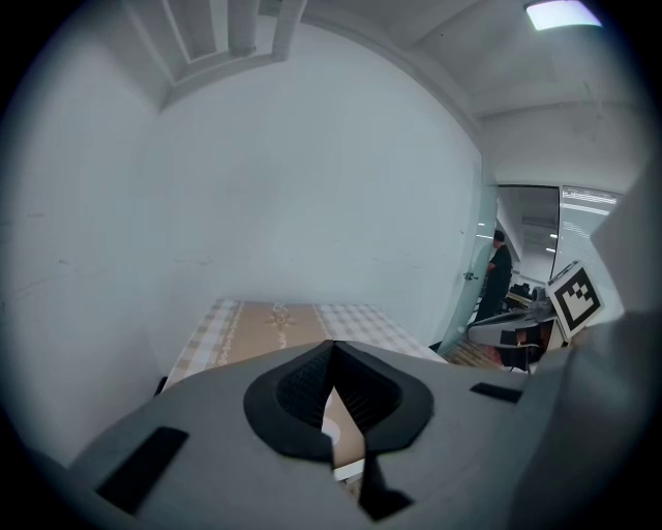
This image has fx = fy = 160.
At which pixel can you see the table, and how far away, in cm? column 274, row 326, 48.7 centimeters
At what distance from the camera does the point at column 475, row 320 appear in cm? 185.6 centimeters
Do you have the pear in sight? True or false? False
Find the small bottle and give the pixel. No small bottle in this image
